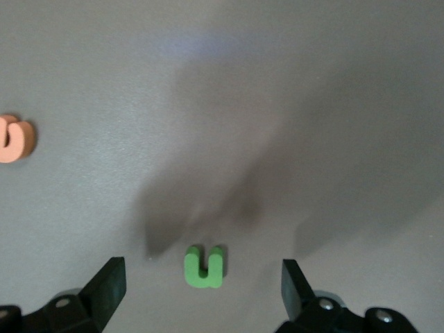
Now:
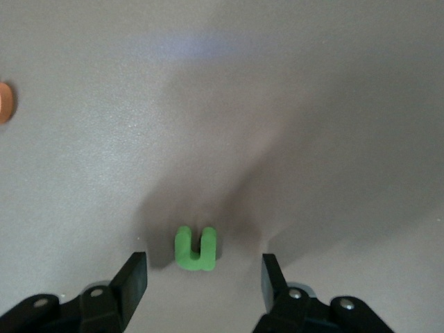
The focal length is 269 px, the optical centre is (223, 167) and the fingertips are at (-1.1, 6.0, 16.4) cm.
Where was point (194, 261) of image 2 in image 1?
[202, 279]
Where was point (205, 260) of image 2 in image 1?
[213, 278]
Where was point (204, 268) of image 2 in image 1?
[212, 285]
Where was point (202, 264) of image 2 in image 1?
[210, 282]
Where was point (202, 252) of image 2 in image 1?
[209, 271]
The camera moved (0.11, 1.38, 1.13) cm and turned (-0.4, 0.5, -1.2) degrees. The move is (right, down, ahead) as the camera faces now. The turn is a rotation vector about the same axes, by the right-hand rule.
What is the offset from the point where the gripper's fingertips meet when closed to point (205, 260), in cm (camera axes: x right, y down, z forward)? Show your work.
In image 1: (213, 278)
Lens distortion: small
Without the rotation = (213, 278) rotated by (0.4, -0.5, 1.2) degrees = (208, 276)
Shift in y = 276 − 260 = 16 px
Pixels from centre = 276 − 167 = 109 px
Depth = (focal length × move down − pixels from centre × move ahead) / shift = (269 × 1.38 − 109 × 1.13) / 16 = (371.22 − 123.17) / 16 = 248.05 / 16 = 15.5 cm
Right of the camera = (x − centre x) × depth / focal length = (205 − 223) × 15.5 / 269 = -1.0 cm
Down from the camera = (y − centre y) × depth / focal length = (260 − 167) × 15.5 / 269 = 5.4 cm
From the fingertips = (right, down, depth) − fingertips = (-1.0, 5.4, 15.5) − (-1.1, 6.0, 16.4) = (0.1, -0.6, -0.9) cm
Would the fingertips close on that exact spot? yes
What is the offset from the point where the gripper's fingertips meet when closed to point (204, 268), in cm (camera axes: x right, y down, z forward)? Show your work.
In image 1: (212, 285)
Lens distortion: small
Without the rotation = (212, 285) rotated by (0.4, -0.5, 1.2) degrees = (207, 283)
Shift in y = 283 − 268 = 15 px
Pixels from centre = 283 − 167 = 116 px
Depth = (focal length × move down − pixels from centre × move ahead) / shift = (269 × 1.38 − 116 × 1.13) / 15 = (371.22 − 131.08) / 15 = 240.14 / 15 = 16.0 cm
Right of the camera = (x − centre x) × depth / focal length = (204 − 223) × 16.0 / 269 = -1.1 cm
Down from the camera = (y − centre y) × depth / focal length = (268 − 167) × 16.0 / 269 = 6.0 cm
From the fingertips = (right, down, depth) − fingertips = (-1.1, 6.0, 16.0) − (-1.1, 6.0, 16.4) = (0.0, 0.0, -0.4) cm
Would the fingertips close on that exact spot? yes
